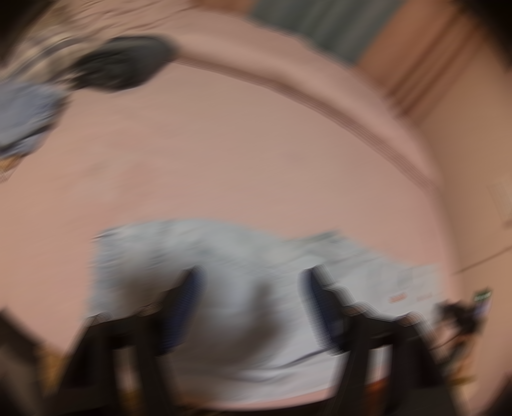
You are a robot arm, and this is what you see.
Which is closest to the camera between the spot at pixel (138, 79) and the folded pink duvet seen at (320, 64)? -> the spot at pixel (138, 79)
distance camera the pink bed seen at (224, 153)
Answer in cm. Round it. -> ~27 cm
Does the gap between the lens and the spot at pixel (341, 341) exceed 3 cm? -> yep
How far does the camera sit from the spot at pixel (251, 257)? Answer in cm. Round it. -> ~18 cm
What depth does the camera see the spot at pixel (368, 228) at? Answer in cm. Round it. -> ~30 cm
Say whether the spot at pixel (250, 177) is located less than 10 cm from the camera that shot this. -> nope
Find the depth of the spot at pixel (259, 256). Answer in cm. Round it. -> ~19 cm
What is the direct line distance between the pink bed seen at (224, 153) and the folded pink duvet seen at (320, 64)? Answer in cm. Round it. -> ~71 cm
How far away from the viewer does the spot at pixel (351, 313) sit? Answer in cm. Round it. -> ~7 cm
